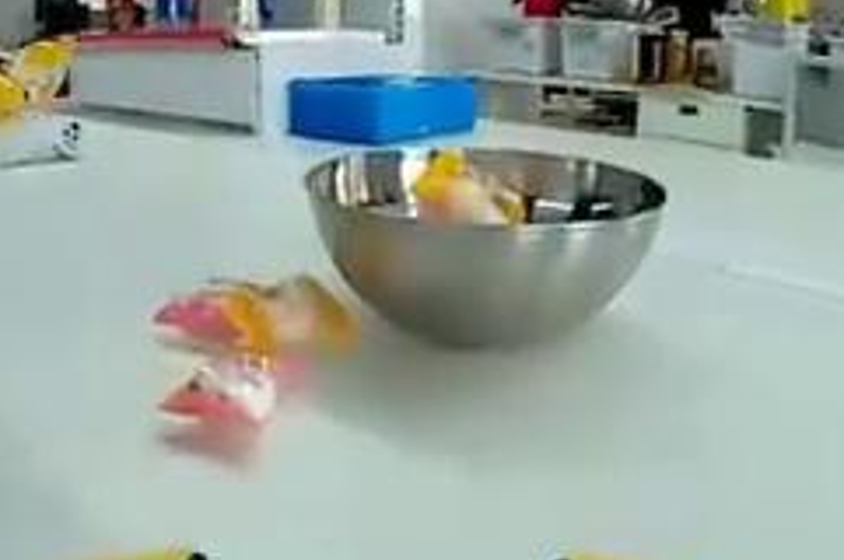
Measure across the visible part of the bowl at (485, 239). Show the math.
True size ≈ 15.8 cm
Edge pixels: (327, 248), (649, 248)
Size in the image = 649 − 327 = 322 px
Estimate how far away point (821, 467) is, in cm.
26.9
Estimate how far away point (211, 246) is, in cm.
57.7
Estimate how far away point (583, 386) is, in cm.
35.8
